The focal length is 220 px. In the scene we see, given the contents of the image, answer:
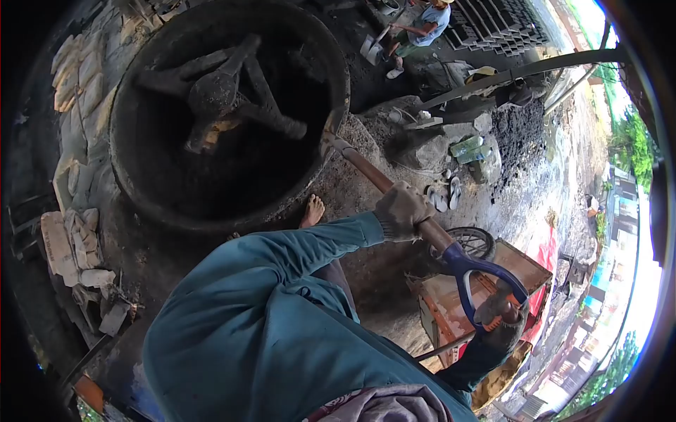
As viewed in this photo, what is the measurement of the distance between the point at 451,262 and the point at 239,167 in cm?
162.4

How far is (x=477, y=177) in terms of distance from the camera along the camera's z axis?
4.743ft

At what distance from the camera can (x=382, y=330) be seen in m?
1.59

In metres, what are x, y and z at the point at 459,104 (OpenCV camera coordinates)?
(1.119, -0.985, 1.547)

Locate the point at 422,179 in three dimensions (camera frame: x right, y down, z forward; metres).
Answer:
(0.594, -0.229, 1.394)

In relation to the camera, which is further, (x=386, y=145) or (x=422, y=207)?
(x=386, y=145)

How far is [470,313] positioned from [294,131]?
1.16m

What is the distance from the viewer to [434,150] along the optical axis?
4.239 feet

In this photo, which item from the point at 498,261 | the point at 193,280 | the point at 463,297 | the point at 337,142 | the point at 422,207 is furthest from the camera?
the point at 498,261

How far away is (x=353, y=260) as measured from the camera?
138.4 centimetres

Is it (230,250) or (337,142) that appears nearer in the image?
(230,250)

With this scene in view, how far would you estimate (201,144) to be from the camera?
1015mm

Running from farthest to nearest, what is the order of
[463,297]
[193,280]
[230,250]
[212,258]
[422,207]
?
[422,207] > [463,297] > [230,250] > [212,258] > [193,280]

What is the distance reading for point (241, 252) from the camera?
0.30 metres

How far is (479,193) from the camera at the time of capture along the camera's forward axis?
5.560 ft

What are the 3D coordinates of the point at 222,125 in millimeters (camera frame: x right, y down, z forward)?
(-749, -578, 1207)

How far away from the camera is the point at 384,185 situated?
485mm

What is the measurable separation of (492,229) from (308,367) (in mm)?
2483

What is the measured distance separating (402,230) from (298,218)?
3.128 ft

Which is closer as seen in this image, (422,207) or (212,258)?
(212,258)

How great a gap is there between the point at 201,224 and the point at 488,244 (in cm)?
183.9

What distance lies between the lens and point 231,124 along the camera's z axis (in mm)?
1235

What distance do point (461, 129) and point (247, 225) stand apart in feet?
5.09
